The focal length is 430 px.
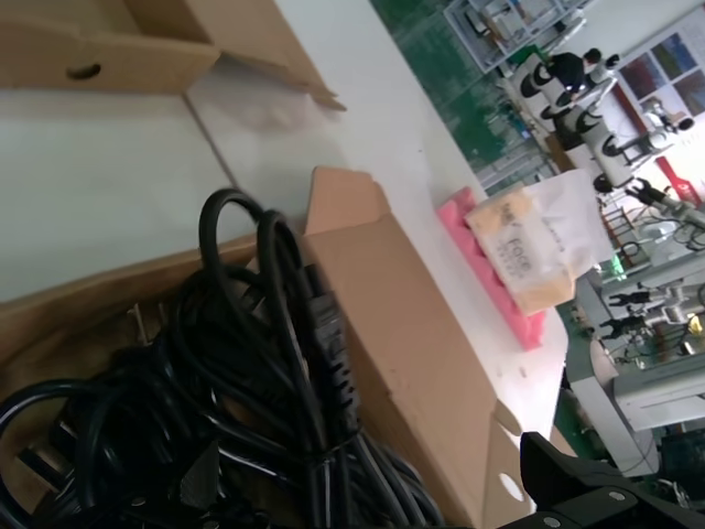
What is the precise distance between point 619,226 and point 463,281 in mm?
4341

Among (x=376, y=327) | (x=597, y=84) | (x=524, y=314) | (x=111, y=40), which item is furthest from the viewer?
(x=597, y=84)

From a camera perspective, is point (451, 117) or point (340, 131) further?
point (451, 117)

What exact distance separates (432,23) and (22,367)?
5.264 m

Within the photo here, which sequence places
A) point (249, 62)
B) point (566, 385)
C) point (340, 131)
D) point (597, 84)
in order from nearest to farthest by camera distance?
point (249, 62) → point (340, 131) → point (566, 385) → point (597, 84)

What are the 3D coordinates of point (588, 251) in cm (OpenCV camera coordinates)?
(31.0, -1.9, 56.8)

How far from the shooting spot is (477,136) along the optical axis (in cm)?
397.1

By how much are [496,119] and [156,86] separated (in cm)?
507.7

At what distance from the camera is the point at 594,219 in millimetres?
554

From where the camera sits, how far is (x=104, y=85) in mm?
274

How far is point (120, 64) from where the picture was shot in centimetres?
26.0

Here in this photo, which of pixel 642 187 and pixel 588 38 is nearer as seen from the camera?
pixel 642 187

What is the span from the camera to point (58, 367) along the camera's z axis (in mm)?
193

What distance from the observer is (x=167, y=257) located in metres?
0.195

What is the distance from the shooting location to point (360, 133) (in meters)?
0.528

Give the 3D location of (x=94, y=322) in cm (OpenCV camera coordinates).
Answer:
(-12.5, 2.7, 20.6)

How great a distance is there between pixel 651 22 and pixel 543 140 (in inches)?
190.06

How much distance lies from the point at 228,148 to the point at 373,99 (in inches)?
12.76

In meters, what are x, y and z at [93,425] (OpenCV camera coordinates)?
(-0.090, 0.055, 0.147)

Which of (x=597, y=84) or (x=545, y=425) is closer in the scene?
(x=545, y=425)

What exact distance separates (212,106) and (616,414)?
2.199 meters

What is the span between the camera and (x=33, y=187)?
0.225 m

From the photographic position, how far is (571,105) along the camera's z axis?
168.6cm
